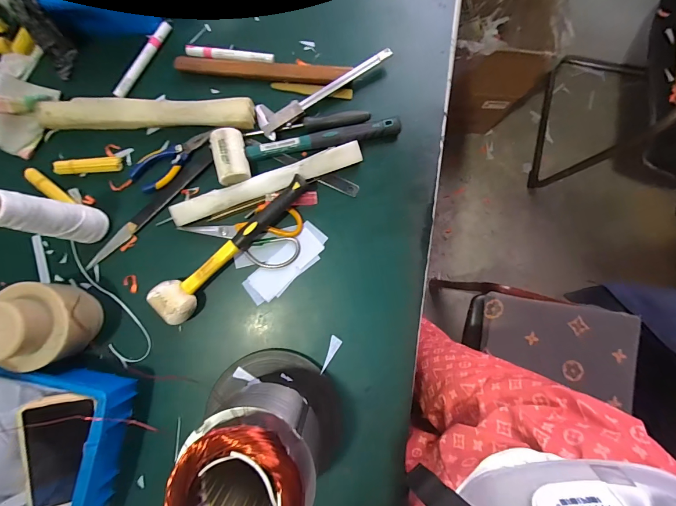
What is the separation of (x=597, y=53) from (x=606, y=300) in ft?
3.396

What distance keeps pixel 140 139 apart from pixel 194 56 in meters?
0.160

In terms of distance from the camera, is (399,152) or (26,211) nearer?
(26,211)

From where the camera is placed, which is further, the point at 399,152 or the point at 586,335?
the point at 586,335

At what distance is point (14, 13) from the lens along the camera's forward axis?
0.470m

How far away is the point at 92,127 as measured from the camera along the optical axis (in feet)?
1.700

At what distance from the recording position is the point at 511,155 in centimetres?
127.6

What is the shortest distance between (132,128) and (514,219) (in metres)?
1.271

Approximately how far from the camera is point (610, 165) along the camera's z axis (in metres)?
1.251

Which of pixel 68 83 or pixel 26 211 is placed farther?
pixel 68 83

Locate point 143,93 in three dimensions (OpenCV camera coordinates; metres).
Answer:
(-0.317, -0.261, 0.533)

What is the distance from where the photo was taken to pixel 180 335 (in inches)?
19.98

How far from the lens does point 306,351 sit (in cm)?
49.2

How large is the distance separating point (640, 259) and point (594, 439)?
127.1 cm

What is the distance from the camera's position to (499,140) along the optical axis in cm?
128.9

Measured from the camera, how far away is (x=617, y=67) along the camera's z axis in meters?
1.254

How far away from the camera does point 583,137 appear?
130.6cm

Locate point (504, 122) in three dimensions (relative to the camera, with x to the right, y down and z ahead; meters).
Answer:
(0.665, -0.522, 1.300)

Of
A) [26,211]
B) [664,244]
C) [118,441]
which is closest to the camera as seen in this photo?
[26,211]

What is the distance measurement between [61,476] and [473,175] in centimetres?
138.5

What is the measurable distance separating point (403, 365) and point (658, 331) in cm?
65.7

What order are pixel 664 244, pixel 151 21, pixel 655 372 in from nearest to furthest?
pixel 151 21 → pixel 655 372 → pixel 664 244

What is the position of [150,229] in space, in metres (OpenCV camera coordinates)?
(-0.297, -0.037, 0.517)
